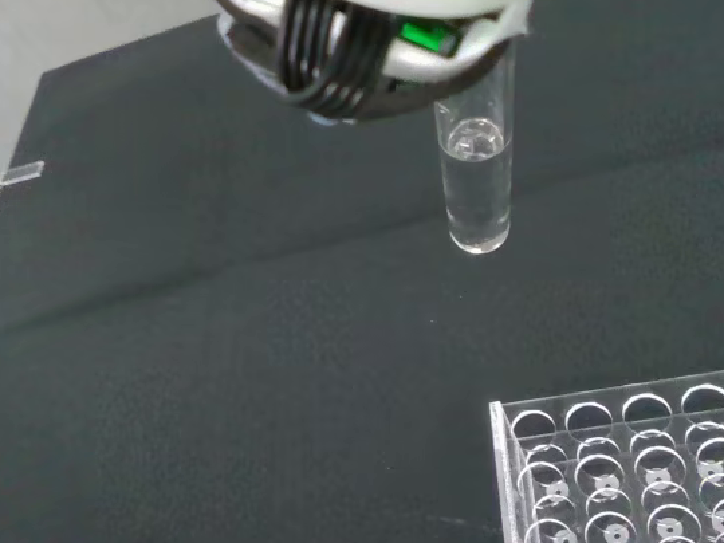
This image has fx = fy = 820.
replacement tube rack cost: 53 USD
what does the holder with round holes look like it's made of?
It looks like clear plastic, probably acrylic.
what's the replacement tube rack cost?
53 USD
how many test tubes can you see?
Just one.
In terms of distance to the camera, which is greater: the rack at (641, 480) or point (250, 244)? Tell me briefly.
Point (250, 244) is the more distant one.
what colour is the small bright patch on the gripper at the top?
It's green.
